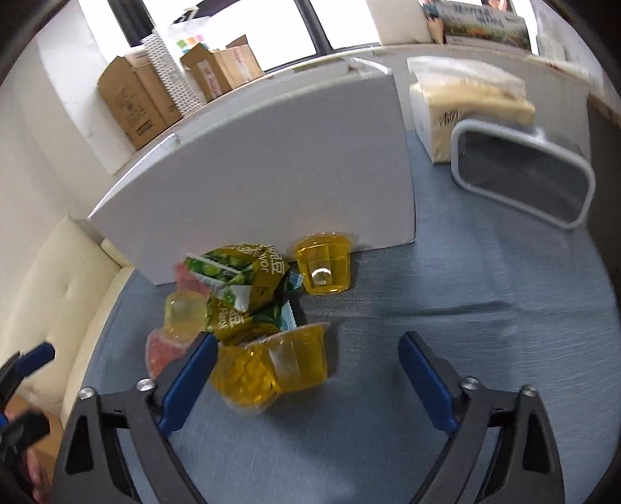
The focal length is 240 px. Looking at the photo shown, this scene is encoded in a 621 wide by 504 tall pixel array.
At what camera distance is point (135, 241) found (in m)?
0.185

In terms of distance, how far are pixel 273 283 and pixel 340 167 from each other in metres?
0.077

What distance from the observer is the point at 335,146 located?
11.2 cm

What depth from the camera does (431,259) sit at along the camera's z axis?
14.9 cm

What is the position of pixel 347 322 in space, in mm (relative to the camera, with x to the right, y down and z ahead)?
(26, 34, 144)

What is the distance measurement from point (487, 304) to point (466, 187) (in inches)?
4.60

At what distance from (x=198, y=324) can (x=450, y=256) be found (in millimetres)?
182

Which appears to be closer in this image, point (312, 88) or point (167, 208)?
point (312, 88)

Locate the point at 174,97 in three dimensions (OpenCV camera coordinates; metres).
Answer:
(-0.466, -0.601, 0.583)

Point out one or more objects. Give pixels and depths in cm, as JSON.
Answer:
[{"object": "white box", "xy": [272, 163], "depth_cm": 12.2}]

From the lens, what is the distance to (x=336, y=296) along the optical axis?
0.522 ft

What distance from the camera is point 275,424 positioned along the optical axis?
11.6cm

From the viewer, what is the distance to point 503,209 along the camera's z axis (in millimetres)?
148

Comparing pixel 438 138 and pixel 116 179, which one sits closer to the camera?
pixel 438 138

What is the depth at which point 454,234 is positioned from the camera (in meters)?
0.154

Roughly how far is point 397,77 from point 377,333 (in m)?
0.388

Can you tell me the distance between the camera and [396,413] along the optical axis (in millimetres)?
101

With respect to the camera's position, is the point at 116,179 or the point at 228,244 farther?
the point at 116,179
